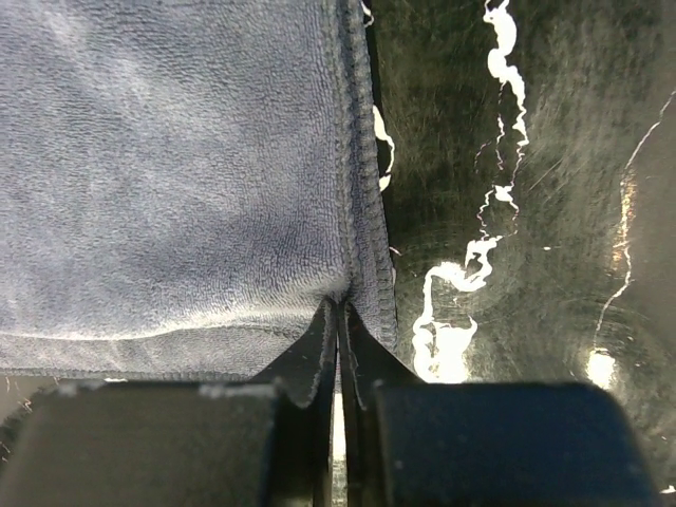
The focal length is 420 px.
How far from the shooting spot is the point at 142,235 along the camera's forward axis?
16.0cm

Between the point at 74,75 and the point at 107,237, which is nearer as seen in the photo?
the point at 74,75

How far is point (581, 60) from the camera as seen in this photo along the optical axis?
10.7cm

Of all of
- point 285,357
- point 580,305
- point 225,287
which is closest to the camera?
point 285,357

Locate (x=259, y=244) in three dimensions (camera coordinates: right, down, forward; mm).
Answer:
(-31, -5, 153)

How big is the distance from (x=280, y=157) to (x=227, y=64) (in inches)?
1.24

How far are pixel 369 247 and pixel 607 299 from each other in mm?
82

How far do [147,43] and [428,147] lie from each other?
0.091 metres

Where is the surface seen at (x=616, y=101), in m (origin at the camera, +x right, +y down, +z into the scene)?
(0.074, -0.042, 0.110)

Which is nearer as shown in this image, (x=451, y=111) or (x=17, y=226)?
(x=451, y=111)

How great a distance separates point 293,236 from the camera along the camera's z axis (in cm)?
14.8

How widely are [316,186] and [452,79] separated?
0.052 metres

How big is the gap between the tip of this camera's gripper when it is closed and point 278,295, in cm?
2.5

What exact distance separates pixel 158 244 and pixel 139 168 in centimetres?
3.0

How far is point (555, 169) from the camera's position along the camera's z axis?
0.121 metres

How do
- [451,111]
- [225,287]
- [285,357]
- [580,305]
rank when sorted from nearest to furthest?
[285,357] → [451,111] → [580,305] → [225,287]

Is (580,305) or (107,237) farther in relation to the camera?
(107,237)

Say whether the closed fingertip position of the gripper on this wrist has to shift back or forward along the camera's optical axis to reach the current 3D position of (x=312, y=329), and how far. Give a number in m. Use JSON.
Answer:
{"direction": "back", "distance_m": 0.033}

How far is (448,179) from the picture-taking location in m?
0.128

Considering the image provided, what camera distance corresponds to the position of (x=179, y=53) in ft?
0.407

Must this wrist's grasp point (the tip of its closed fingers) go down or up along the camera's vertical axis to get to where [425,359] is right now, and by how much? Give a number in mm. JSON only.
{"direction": "down", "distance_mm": 21}

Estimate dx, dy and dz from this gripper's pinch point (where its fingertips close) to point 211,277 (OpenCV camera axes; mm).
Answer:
(-49, -12, 13)

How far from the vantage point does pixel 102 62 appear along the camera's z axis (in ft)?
0.424

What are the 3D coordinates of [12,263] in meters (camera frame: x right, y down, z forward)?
(-0.144, 0.002, 0.179)

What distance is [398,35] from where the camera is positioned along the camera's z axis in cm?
11.2

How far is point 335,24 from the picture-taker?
0.112 m

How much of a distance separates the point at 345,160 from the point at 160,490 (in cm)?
11.3
